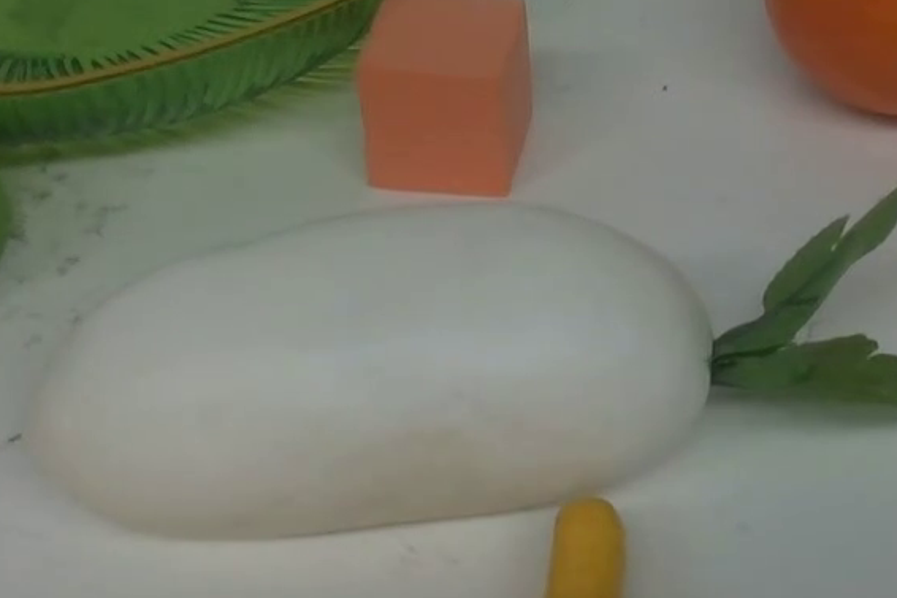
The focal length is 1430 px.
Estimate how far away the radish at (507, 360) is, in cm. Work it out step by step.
Physical size: about 6.0 cm
Endpoints: (490, 203), (524, 508)
Size in pixels = sqrt((524 - 490)^2 + (508 - 203)^2) = 307 px
Distance from the camera = focal length * physical size / size in pixels = 1430 * 6.0 / 307 = 27.9 cm
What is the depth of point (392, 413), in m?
0.259
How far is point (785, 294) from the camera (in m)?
0.301
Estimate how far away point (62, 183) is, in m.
0.362
